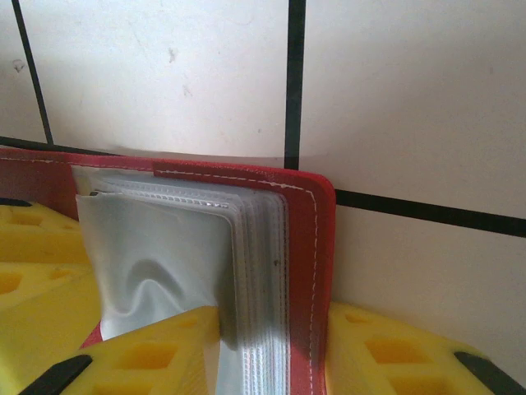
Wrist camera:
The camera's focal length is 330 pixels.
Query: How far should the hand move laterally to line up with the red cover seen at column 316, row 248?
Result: 1.1 cm right
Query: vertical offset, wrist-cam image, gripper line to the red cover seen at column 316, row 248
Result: 2.7 cm up
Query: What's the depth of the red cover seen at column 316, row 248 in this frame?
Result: 7.9 cm
